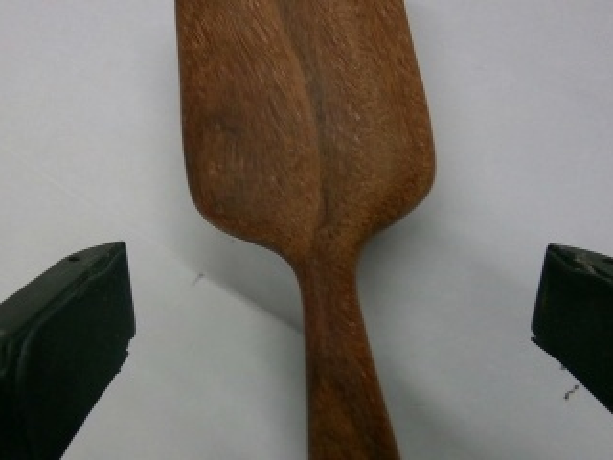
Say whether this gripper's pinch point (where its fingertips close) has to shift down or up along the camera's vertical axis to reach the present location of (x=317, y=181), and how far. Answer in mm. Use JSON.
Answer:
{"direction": "up", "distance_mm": 21}

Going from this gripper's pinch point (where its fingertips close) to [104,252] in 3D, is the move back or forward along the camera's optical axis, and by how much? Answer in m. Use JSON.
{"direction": "back", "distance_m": 0.031}

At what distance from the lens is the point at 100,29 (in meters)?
0.197

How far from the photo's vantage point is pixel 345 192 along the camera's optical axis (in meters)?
0.122

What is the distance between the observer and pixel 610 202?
157mm

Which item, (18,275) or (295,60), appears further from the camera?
(18,275)

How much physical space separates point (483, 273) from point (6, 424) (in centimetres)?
14.0

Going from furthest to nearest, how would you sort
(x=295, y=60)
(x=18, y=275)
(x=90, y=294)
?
(x=18, y=275)
(x=295, y=60)
(x=90, y=294)

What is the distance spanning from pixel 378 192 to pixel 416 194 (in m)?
0.013

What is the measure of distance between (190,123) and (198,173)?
0.017 meters

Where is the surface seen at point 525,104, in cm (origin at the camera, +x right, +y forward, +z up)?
(9.0, 17.4, 5.2)

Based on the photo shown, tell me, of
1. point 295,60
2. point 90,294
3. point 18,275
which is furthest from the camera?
point 18,275

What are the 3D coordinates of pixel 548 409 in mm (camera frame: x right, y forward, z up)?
(76, 132, -56)

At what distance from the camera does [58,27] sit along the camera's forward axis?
7.84 inches

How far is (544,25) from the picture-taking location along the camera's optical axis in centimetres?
18.8

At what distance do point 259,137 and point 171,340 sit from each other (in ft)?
0.250

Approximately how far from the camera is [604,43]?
0.184m

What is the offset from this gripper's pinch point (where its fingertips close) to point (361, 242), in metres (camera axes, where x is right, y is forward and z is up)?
(0.010, 0.010, 0.003)

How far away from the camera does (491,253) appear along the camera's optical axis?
0.496 ft

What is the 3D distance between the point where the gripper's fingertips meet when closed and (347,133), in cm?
3.8

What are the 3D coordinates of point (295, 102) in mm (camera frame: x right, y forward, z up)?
(-3, 128, 39)

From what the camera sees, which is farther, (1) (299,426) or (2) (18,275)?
(2) (18,275)

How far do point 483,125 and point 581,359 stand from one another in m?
0.112

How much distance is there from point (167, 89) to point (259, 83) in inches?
2.85

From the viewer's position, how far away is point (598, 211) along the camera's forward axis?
156 millimetres

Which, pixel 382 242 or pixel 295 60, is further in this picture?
pixel 382 242

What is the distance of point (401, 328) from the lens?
0.143 m
